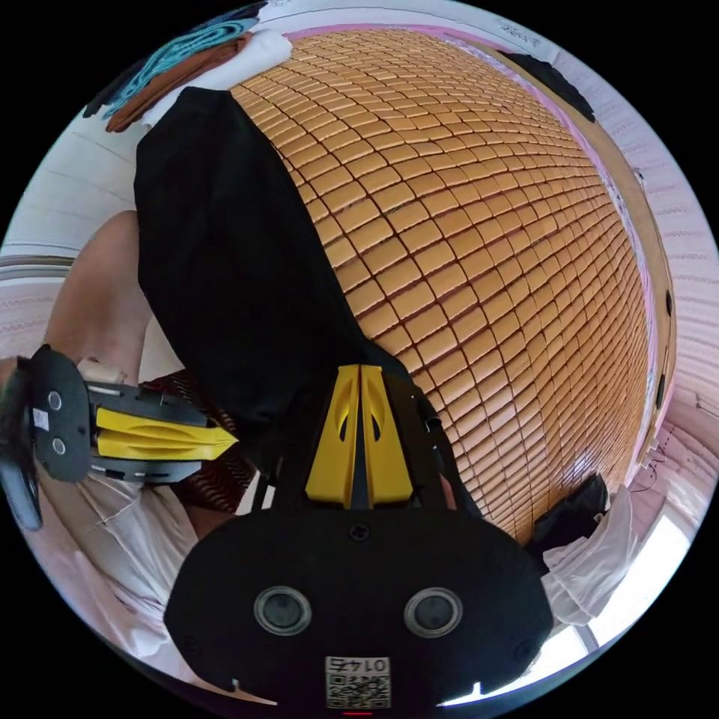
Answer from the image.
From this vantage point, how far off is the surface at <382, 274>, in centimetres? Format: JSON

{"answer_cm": 20.8}

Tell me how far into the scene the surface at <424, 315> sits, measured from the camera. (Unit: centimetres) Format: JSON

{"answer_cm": 22.0}

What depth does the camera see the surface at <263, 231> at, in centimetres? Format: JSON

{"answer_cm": 18.3}

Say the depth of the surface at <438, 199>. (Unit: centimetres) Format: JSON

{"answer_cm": 19.7}

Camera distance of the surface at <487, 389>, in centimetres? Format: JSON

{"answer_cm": 24.3}

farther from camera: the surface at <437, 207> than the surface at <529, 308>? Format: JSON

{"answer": false}

